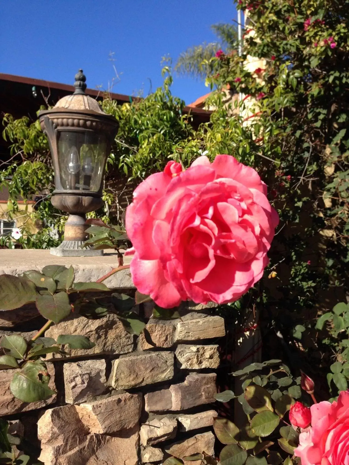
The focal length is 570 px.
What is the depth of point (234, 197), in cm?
92.0
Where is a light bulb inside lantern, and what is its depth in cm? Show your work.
Location: (74, 168)
Edges: (73, 145), (74, 189)
Apparent span = √((74 - 73)² + (189 - 145)²) = 44 px
Physical span ≈ 14.2 cm
Depth = focal length × physical span / apparent span = 570 × 14.2 / 44 = 184.0 cm
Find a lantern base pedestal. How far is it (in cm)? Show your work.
Location: (74, 249)
Edges: (51, 248), (103, 252)
Apparent span = √((103 - 51)² + (252 - 248)²) = 52 px
Physical span ≈ 15.5 cm
Depth = focal length × physical span / apparent span = 570 × 15.5 / 52 = 169.9 cm
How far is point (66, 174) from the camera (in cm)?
182.2
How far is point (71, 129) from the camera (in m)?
1.764
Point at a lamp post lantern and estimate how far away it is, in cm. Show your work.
Location: (78, 161)
Edges: (76, 255), (80, 69)
Apparent span = √((80 - 76)² + (255 - 69)²) = 186 px
Physical span ≈ 59.0 cm
Depth = focal length × physical span / apparent span = 570 × 59.0 / 186 = 180.8 cm
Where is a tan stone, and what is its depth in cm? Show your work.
Location: (95, 333)
Edges: (46, 331), (132, 339)
Apparent span = √((132 - 46)² + (339 - 331)²) = 86 px
Physical span ≈ 21.2 cm
Depth = focal length × physical span / apparent span = 570 × 21.2 / 86 = 140.5 cm
